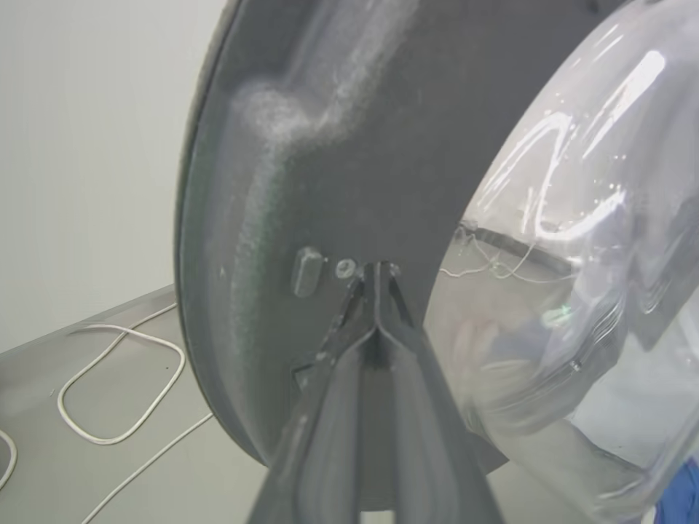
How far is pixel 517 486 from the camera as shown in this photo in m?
0.549

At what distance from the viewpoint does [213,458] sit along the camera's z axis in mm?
613

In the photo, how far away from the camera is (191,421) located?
66.8cm

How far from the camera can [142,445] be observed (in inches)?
25.09

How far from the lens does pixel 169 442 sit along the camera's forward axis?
637 mm

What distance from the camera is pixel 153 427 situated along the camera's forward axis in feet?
2.177

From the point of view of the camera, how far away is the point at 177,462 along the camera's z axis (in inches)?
23.98
